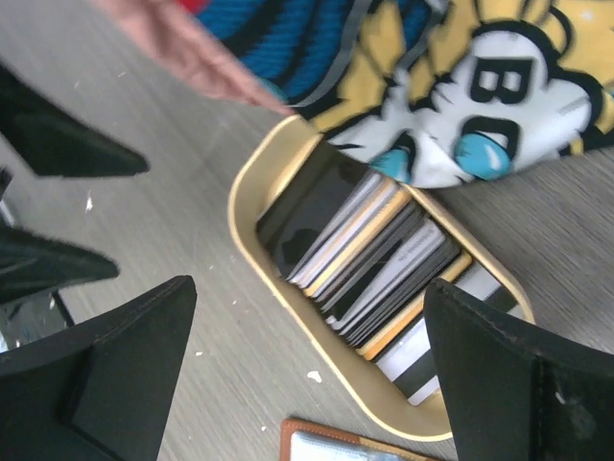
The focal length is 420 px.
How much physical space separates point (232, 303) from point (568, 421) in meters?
0.276

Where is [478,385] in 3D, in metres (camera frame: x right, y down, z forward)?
(0.042, 0.038, 0.099)

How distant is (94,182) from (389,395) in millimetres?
336

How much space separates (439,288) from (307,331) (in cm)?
12.1

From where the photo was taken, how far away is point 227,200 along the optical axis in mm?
323

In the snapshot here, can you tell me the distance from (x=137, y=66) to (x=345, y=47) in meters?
0.297

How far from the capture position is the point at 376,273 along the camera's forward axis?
23.2 centimetres

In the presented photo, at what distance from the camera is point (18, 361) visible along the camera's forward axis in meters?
0.074

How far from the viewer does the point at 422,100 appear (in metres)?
0.200

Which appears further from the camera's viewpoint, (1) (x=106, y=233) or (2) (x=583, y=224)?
(1) (x=106, y=233)

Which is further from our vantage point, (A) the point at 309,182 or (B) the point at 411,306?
(A) the point at 309,182

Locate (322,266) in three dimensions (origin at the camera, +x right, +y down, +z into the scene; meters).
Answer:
(0.009, 0.021, 0.243)

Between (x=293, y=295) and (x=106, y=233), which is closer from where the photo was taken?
(x=293, y=295)

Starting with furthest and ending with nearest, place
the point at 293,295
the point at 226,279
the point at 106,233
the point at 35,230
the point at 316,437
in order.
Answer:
the point at 35,230
the point at 106,233
the point at 226,279
the point at 316,437
the point at 293,295

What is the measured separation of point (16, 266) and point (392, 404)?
208 millimetres

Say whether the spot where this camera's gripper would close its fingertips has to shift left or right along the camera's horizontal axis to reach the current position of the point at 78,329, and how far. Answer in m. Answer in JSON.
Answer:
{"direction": "left", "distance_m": 0.052}

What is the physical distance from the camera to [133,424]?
0.100 m

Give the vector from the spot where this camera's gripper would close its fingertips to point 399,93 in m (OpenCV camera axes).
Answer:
(0.039, -0.077, 0.025)

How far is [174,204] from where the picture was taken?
35.1 centimetres

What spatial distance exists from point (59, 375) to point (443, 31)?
0.190m

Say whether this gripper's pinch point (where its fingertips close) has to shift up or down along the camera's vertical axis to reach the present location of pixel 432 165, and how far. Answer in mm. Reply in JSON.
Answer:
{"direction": "up", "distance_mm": 51}

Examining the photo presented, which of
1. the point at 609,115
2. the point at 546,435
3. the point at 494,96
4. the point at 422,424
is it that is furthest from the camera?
the point at 422,424

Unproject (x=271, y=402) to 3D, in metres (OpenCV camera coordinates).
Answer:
(-0.025, 0.126, 0.301)

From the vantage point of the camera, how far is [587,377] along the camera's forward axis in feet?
0.195

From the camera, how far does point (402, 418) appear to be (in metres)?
0.224

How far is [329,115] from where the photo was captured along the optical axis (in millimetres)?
162

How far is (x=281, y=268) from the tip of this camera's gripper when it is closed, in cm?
10.1
